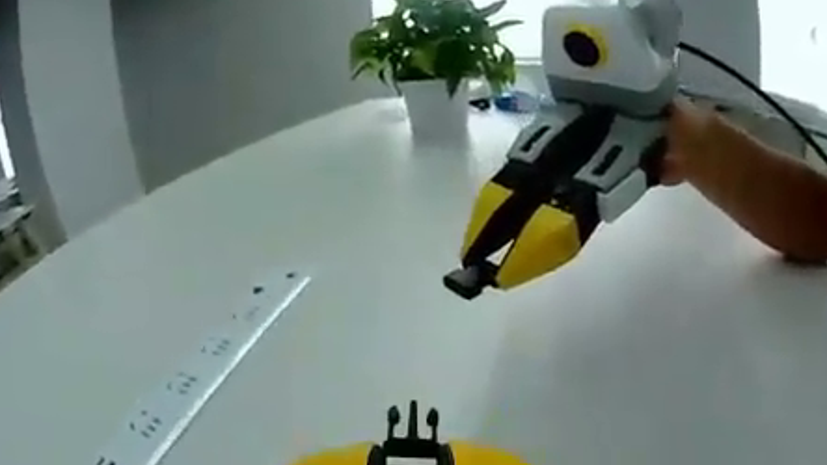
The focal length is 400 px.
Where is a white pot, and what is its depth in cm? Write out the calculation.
Position in the image: (438, 118)
Edges: (408, 111), (466, 111)
Span in pixels = 466 - 408 = 58 px
True span: about 12.7 cm
Depth = focal length * true span / span in pixels = 400 * 12.7 / 58 = 87.6 cm
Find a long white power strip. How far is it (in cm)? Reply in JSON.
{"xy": [123, 464], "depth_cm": 17.4}
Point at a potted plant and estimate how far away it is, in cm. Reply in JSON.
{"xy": [438, 39], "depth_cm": 68.3}
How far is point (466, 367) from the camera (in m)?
0.234
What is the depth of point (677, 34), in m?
0.151
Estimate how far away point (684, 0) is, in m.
1.376
